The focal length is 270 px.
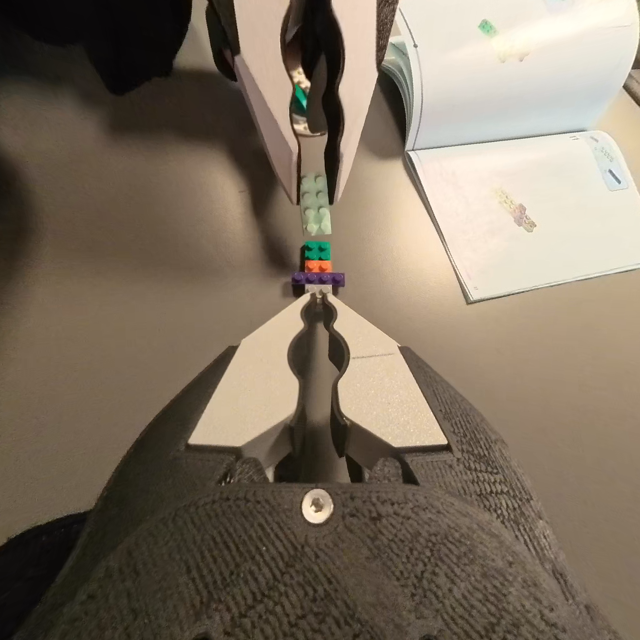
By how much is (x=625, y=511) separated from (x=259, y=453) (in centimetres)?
19.8

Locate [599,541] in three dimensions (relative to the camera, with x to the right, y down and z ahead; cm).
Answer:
(13.9, 10.9, 13.3)

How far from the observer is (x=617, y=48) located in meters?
0.192

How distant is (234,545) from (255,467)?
15 mm

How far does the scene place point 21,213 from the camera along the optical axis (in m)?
0.165

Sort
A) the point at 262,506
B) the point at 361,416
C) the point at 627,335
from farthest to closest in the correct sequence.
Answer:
1. the point at 627,335
2. the point at 361,416
3. the point at 262,506

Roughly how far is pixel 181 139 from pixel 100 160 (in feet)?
0.181

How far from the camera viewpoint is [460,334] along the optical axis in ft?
0.536

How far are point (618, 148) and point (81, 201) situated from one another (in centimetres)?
40.4

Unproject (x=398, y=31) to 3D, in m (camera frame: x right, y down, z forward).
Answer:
(0.075, -0.275, 0.255)

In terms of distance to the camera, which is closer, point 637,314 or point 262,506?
point 262,506

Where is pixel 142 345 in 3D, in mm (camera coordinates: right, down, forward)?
(-96, 14, 146)

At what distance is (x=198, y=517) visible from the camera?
4.9 centimetres

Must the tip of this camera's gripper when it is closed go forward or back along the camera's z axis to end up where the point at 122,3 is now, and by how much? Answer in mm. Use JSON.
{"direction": "forward", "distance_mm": 23}

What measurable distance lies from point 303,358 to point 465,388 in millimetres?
94

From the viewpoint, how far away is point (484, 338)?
16.4cm

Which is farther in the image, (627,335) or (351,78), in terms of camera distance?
(627,335)

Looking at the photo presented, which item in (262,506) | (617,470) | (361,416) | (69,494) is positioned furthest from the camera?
(617,470)

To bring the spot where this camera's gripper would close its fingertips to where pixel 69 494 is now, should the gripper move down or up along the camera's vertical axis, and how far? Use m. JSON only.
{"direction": "down", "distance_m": 0.093}

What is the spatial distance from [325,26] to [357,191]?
0.084m

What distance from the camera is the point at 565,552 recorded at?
0.427 ft

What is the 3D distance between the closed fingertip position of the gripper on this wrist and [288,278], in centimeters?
2.6

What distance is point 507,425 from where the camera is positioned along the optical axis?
148 mm

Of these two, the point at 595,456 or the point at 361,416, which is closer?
the point at 361,416

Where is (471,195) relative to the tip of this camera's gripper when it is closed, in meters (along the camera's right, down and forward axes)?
(0.113, -0.079, 0.045)

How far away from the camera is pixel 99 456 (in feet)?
0.418

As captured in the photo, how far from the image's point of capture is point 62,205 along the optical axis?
169 millimetres
